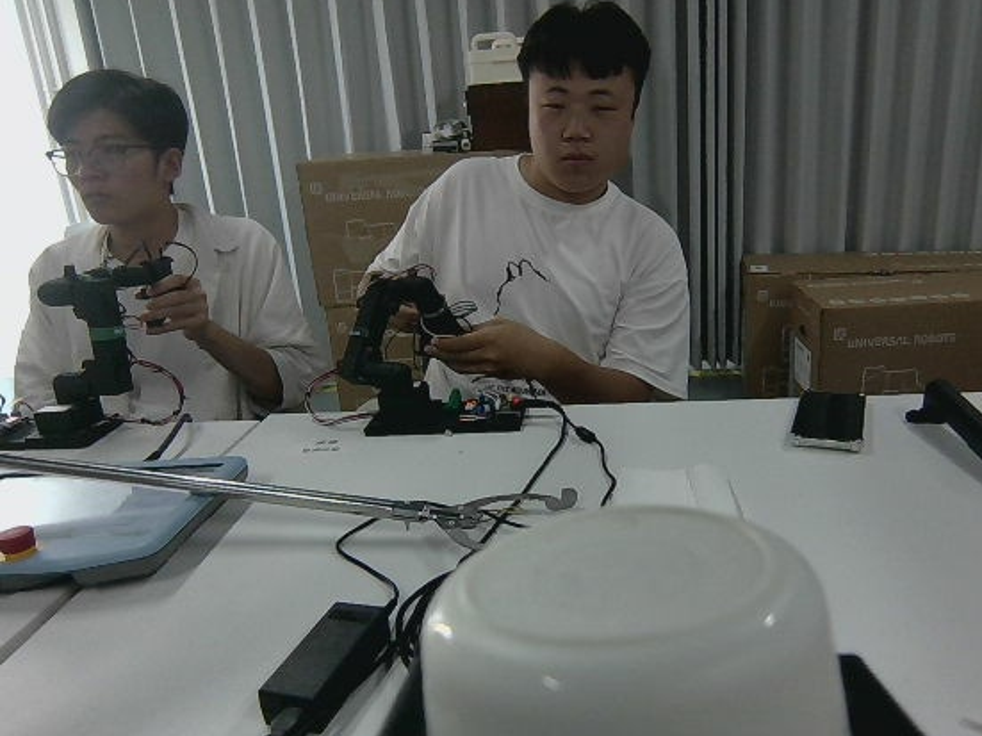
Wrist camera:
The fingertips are 29 centimeters off the table.
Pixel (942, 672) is 0 centimeters above the table.
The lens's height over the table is 40 centimeters.
